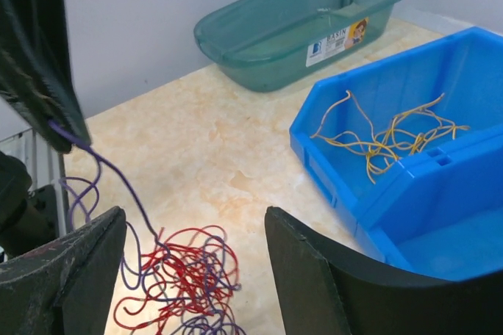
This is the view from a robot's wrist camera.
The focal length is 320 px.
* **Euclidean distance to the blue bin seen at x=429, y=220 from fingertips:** 27.7 centimeters
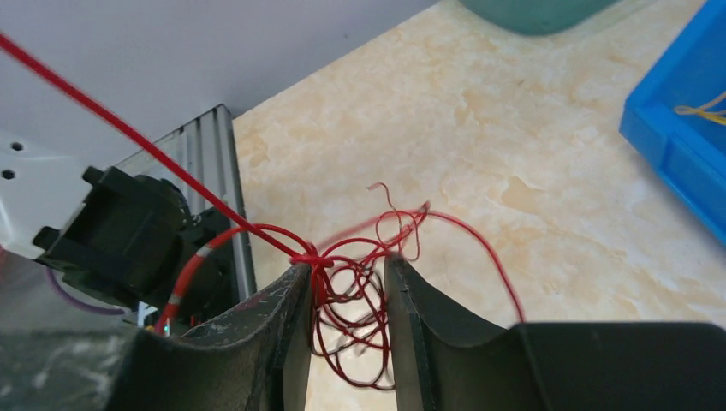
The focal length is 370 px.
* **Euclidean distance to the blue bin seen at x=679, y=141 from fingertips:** 21.4 centimeters
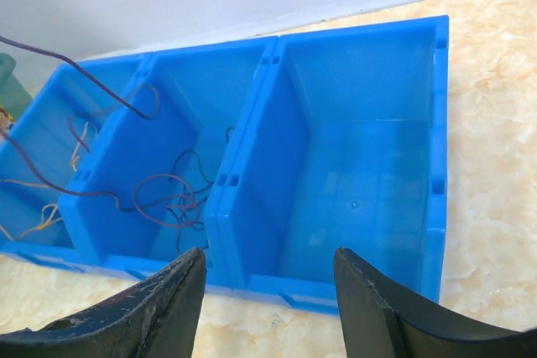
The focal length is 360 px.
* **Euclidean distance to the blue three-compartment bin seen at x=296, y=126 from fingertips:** 25.3 centimeters
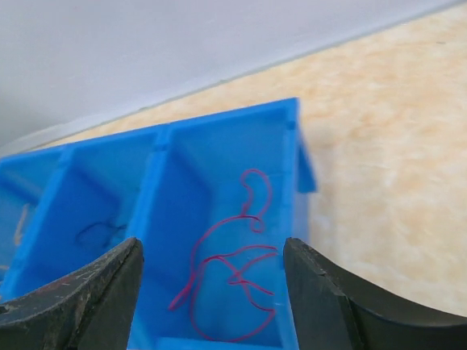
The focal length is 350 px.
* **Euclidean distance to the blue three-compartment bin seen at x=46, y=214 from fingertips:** 33.2 centimeters
